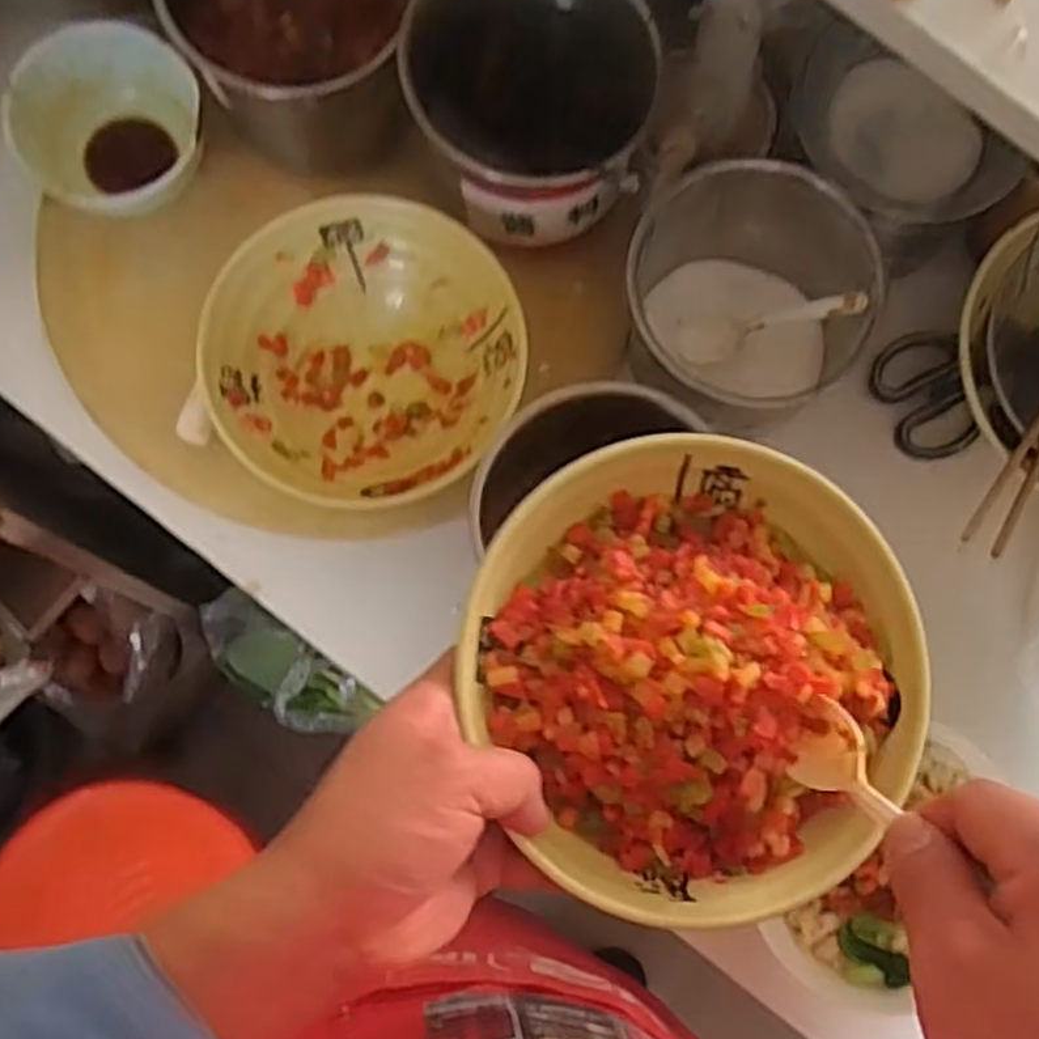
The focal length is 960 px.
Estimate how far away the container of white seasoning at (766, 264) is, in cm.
61.7
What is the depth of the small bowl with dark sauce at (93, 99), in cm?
62.7
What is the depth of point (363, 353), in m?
0.569
